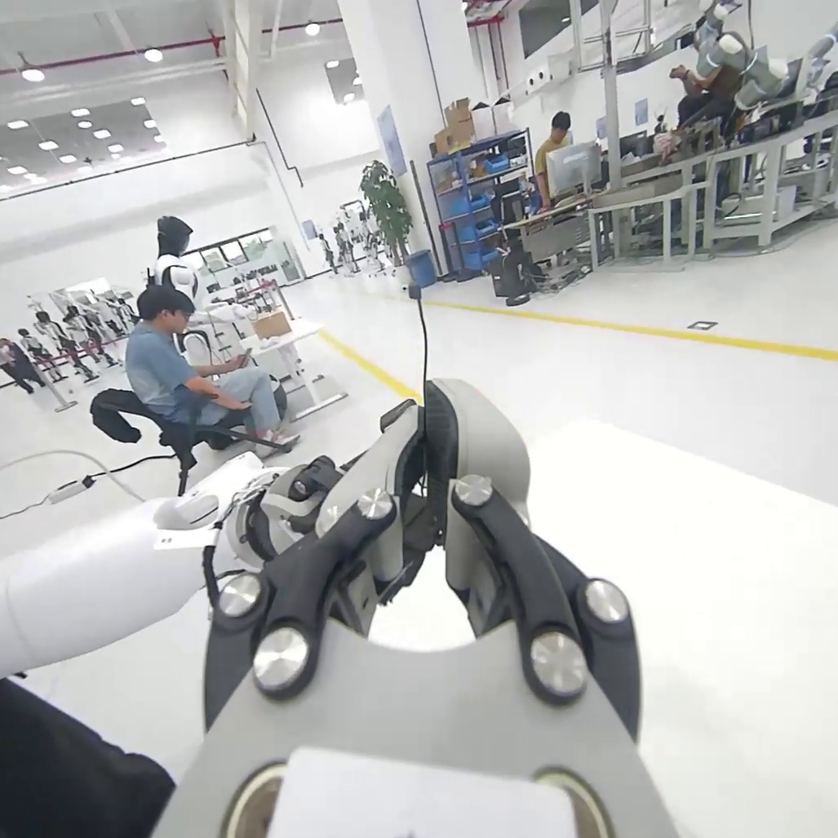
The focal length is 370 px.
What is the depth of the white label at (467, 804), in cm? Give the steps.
Physical span ≈ 3.7 cm
Edge pixels: (277, 804), (570, 804)
Apparent span = 570 − 277 = 293 px
Depth = focal length × physical span / apparent span = 370 × 3.7 / 293 = 4.7 cm
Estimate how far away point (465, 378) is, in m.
2.715
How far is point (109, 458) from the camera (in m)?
3.117
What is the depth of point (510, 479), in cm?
9.5
